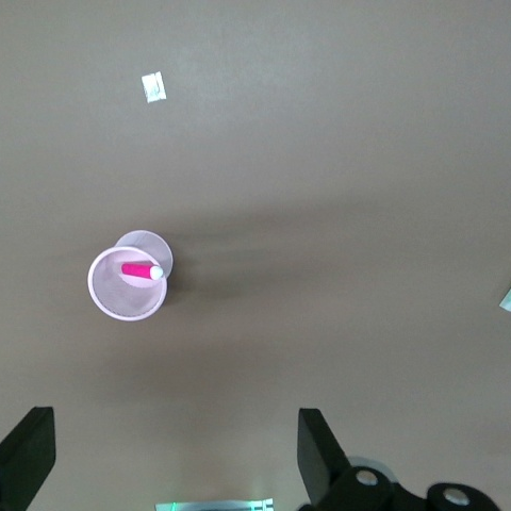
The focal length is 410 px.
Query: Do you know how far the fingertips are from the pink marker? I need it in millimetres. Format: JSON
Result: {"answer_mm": 325}
